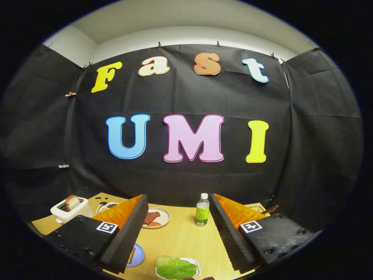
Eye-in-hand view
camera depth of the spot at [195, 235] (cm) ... 40
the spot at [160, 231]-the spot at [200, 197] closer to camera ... spot at [160, 231]
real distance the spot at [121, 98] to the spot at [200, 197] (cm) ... 92
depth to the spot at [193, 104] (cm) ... 73
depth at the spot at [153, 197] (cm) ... 75
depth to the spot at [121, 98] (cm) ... 77
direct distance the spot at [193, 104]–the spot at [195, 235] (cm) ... 79
